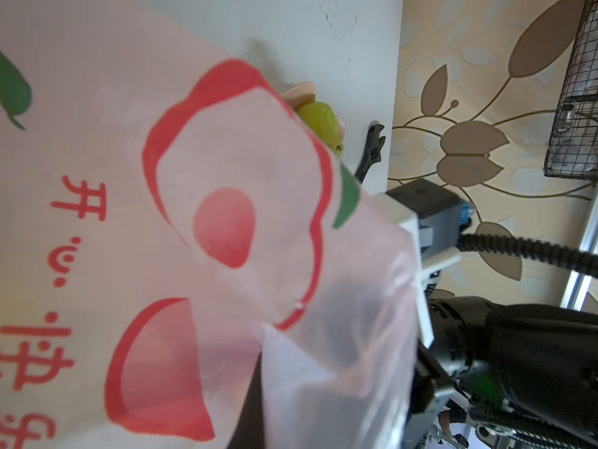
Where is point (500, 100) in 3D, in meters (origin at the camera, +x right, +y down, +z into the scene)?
(0.451, -0.263, 0.606)

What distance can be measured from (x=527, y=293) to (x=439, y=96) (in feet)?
1.659

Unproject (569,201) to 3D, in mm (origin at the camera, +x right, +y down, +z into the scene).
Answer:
(567, -45, 581)

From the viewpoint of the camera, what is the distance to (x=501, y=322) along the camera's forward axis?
0.617 ft

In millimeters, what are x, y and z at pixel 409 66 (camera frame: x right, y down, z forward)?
(290, -391, 691)

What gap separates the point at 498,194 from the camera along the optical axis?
64.8 cm

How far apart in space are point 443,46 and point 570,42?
0.219 m

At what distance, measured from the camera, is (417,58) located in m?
0.677

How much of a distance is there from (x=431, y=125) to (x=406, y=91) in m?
0.110

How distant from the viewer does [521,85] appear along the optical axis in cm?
58.0

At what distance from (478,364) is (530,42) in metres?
0.668

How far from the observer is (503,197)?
0.644 meters

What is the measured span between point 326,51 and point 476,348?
0.429 meters

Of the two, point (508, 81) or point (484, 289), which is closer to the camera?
point (508, 81)

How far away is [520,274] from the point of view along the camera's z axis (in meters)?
0.663

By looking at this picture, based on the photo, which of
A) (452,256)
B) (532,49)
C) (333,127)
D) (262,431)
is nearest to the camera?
(262,431)

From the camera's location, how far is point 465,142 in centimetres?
66.2

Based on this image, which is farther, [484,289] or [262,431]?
[484,289]

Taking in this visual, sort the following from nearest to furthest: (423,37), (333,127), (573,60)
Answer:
(333,127), (573,60), (423,37)

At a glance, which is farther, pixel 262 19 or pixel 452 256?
pixel 262 19

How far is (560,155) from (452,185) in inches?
9.24

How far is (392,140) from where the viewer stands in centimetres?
76.4

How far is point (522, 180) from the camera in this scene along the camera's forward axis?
0.616 meters
